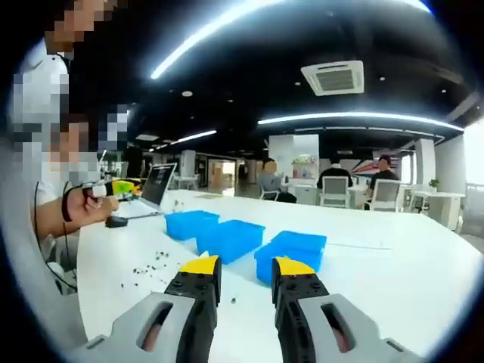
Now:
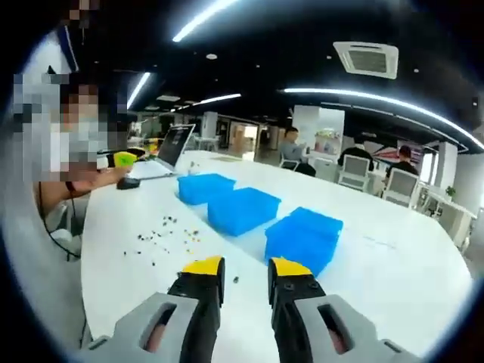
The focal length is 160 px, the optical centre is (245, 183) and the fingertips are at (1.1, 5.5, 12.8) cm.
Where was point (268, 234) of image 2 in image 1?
[257, 256]
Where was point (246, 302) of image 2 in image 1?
[244, 319]
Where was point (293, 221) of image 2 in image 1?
[278, 243]
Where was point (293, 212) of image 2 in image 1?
[278, 235]
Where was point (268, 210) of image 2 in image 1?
[254, 238]
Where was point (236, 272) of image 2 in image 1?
[233, 294]
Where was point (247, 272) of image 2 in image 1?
[243, 293]
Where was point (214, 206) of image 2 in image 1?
[203, 239]
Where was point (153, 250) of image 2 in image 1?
[150, 282]
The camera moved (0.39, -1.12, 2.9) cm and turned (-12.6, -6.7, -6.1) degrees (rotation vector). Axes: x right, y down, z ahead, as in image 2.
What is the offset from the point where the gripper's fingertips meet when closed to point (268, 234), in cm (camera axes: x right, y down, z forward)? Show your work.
In image 1: (257, 256)
Lens distortion: too large to triangulate
Estimated depth ≈ 26.0 cm
Right of the camera ≈ 4.0 cm
Down from the camera ≈ 8.6 cm
Offset = (right, down, depth) - fingertips = (4.0, 8.6, 26.0) - (1.1, 5.5, 12.8) = (2.9, 3.1, 13.2) cm
Between the fingers? no
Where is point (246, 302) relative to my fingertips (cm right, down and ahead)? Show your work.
In image 1: (244, 319)
Lens distortion: too large to triangulate
Estimated depth ≈ 17.2 cm
Right of the camera ≈ 0.1 cm
Down from the camera ≈ 16.0 cm
Offset = (right, down, depth) - fingertips = (0.1, 16.0, 17.2) - (1.1, 5.5, 12.8) = (-1.0, 10.5, 4.4) cm
Between the fingers? no
